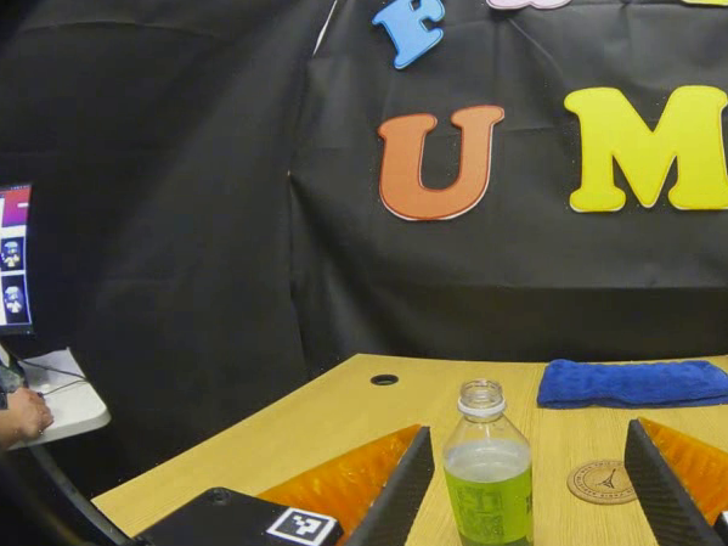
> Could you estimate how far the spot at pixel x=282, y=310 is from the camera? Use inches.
I'd estimate 37.3 inches.
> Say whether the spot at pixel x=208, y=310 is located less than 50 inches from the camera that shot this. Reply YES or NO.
YES
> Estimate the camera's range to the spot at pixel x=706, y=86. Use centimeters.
It's 44.3 centimeters away.
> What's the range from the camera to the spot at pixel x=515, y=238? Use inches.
That's 27.1 inches.
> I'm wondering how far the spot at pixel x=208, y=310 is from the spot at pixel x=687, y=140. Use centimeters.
I get 104.8 centimeters.
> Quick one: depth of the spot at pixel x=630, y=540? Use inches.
It's about 7.6 inches away.
